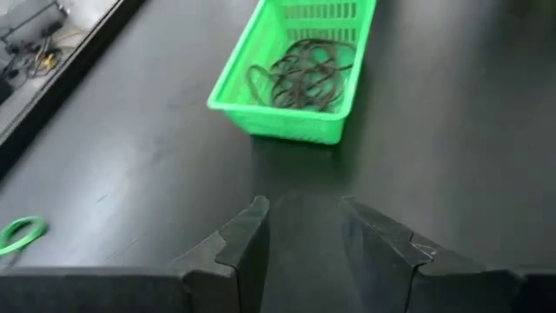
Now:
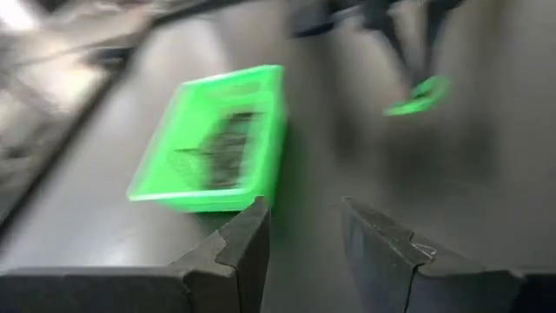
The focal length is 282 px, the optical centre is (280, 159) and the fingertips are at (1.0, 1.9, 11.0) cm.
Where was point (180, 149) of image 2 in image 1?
[253, 66]
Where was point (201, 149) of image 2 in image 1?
[271, 71]
